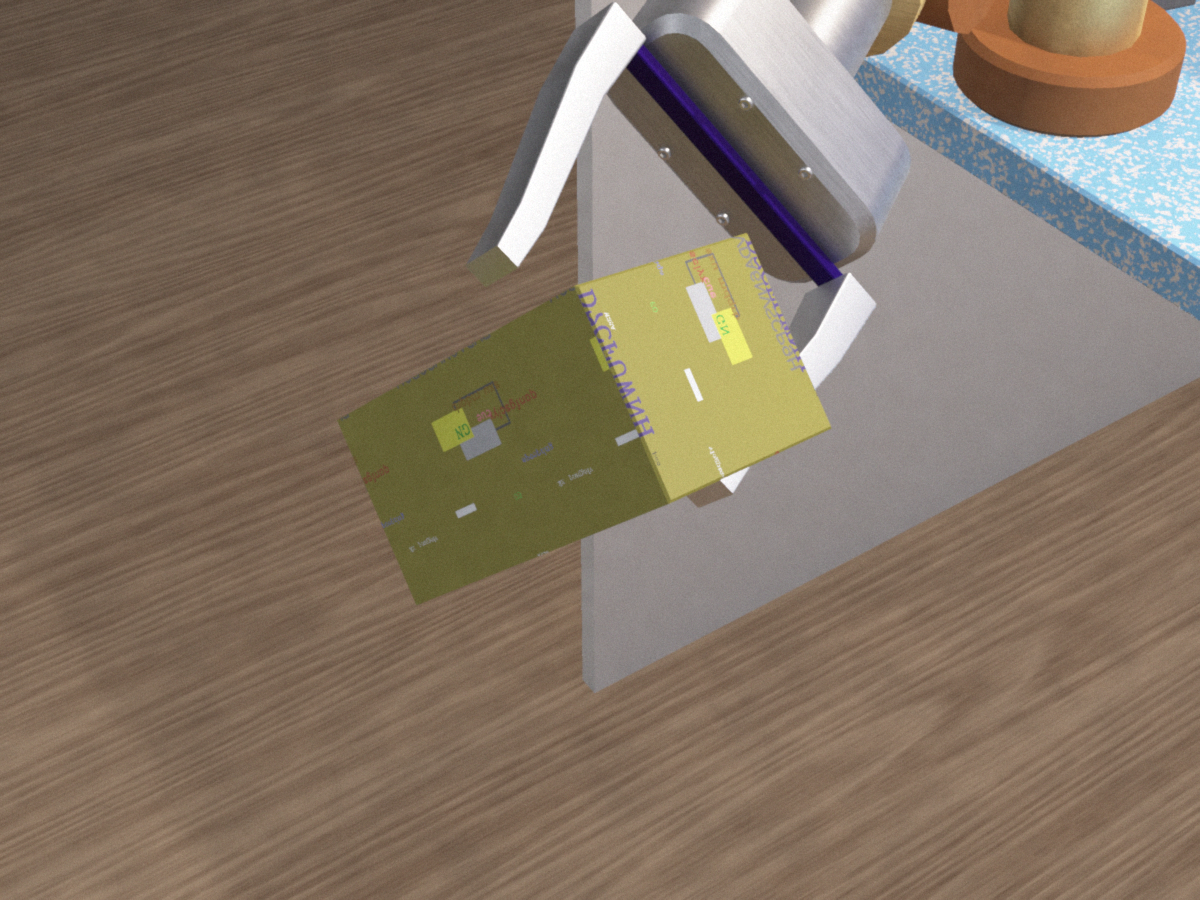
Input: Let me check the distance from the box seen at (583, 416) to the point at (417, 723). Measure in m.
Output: 1.15 m
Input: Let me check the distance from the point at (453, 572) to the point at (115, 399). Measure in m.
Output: 1.48 m
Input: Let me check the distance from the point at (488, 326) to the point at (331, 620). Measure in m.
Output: 0.48 m
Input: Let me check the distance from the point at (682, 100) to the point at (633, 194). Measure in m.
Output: 0.67 m
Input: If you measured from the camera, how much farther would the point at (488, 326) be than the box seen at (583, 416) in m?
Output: 1.55 m
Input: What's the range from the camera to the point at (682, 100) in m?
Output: 0.63 m
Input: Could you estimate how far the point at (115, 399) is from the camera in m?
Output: 1.95 m
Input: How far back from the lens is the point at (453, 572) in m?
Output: 0.55 m
